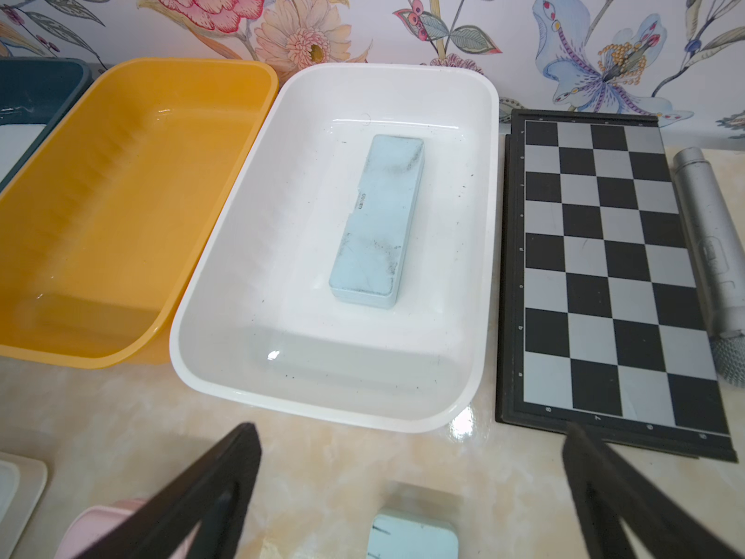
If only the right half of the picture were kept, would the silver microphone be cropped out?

No

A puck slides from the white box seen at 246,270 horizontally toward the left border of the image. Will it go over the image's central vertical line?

No

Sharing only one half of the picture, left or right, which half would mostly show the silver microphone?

Right

